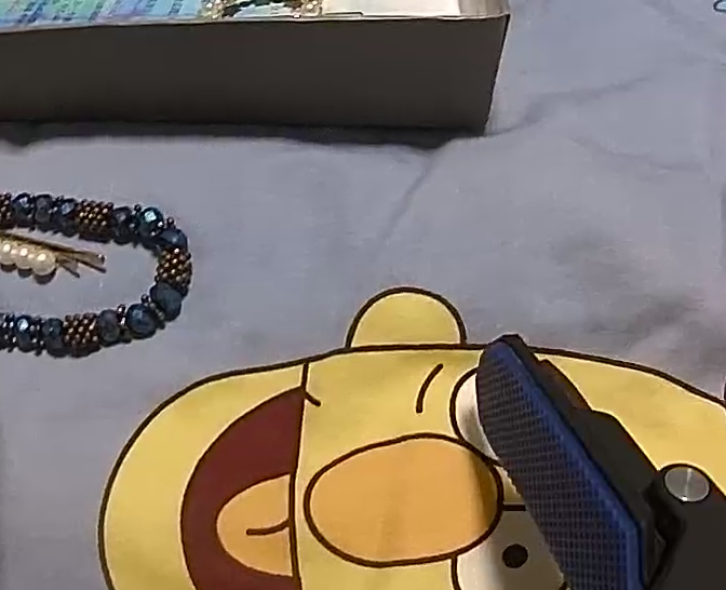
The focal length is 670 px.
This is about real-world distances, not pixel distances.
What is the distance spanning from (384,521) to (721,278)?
0.095 metres

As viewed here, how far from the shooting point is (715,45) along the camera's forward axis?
205 millimetres

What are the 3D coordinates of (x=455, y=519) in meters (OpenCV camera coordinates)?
(0.019, 0.044, 0.124)

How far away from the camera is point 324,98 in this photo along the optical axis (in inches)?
6.43

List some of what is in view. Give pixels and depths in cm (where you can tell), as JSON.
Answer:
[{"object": "grey tray", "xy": [105, 84], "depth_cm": 16.0}, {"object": "blue beaded bracelet", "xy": [105, 322]}]

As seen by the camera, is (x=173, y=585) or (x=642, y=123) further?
(x=642, y=123)

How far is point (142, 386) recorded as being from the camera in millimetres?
136

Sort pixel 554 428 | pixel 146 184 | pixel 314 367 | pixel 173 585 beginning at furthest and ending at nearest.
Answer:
pixel 146 184
pixel 314 367
pixel 173 585
pixel 554 428

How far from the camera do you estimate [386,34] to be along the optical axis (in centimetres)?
14.7

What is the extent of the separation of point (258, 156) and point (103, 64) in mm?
48

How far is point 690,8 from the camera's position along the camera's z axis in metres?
0.217

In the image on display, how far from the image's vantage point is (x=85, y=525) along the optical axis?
0.400 ft

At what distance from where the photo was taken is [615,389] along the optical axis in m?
0.138

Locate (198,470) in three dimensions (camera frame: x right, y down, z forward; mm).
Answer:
(-31, 36, 128)

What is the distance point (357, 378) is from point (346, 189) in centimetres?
4.7

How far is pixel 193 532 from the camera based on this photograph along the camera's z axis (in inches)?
4.83

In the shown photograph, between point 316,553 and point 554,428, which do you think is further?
point 316,553

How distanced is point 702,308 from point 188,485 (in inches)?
4.63
